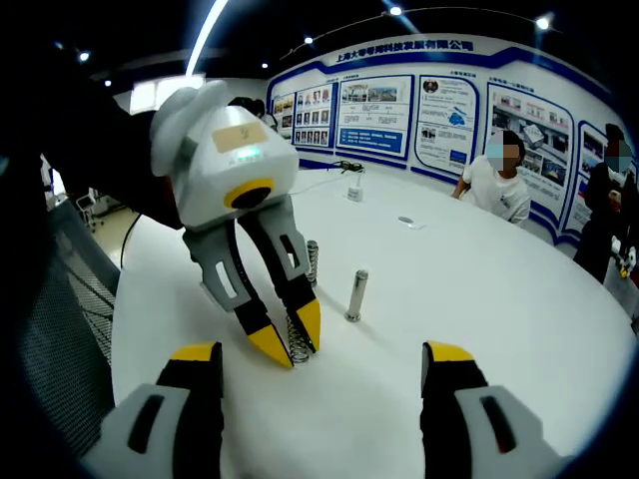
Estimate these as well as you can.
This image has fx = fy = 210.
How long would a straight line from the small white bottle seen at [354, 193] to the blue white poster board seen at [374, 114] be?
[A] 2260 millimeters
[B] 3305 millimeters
A
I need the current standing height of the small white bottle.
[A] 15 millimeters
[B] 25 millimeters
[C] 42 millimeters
C
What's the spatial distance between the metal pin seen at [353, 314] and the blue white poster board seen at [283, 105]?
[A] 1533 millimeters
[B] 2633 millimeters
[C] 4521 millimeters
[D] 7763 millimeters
C
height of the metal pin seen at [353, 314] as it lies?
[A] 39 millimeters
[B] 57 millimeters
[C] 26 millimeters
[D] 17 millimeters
B
